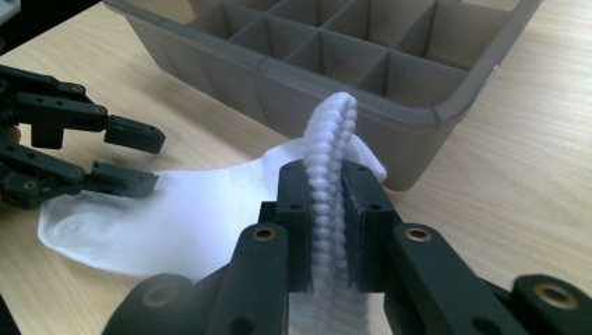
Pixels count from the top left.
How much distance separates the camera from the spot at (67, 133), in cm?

Depth: 28.4 cm.

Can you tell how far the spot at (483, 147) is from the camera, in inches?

8.1 in, roughly.

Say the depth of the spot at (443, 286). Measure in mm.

Looks like 52 mm.

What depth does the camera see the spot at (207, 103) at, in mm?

Its depth is about 275 mm.

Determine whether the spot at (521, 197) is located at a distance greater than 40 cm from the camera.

No

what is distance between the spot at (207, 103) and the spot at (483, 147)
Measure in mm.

About 224 mm.

